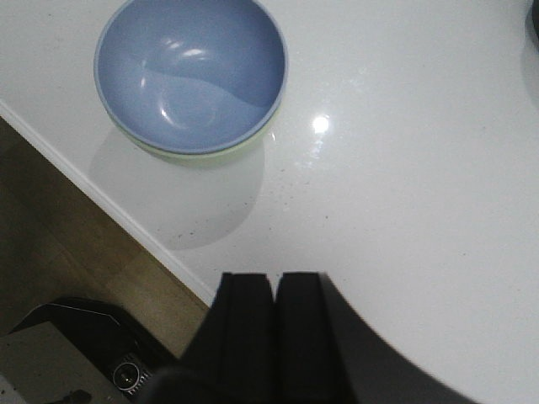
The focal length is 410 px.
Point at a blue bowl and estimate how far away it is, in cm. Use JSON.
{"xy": [189, 71], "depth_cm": 35.2}
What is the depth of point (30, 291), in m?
0.99
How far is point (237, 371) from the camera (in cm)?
7.7
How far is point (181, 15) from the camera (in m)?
0.33
